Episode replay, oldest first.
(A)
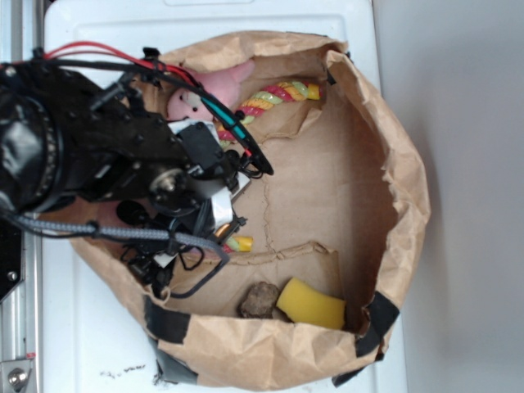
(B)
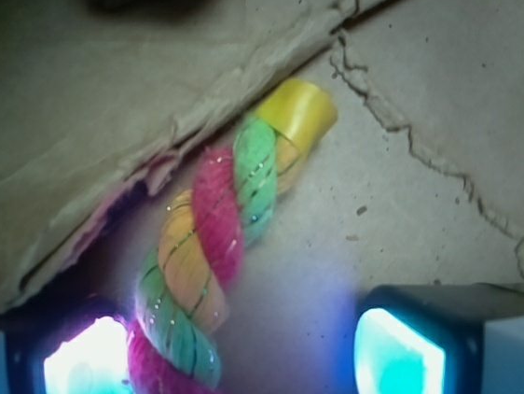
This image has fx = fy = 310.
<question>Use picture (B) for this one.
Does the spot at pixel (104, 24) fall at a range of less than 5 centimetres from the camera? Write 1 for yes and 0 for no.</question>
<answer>0</answer>
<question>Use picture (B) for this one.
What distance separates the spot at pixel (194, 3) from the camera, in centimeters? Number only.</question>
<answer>7.3</answer>
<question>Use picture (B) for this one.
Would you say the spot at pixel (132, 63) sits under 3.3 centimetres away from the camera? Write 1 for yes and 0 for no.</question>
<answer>0</answer>
